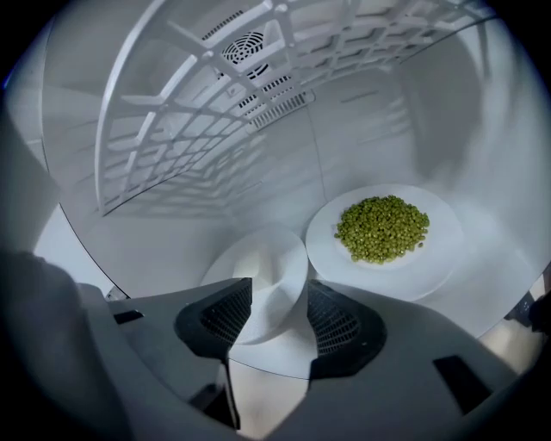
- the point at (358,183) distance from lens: 16.6 centimeters.
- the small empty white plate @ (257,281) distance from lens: 11.5 centimeters.
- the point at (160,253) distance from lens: 12.9 centimeters.
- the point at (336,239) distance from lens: 12.3 centimeters.
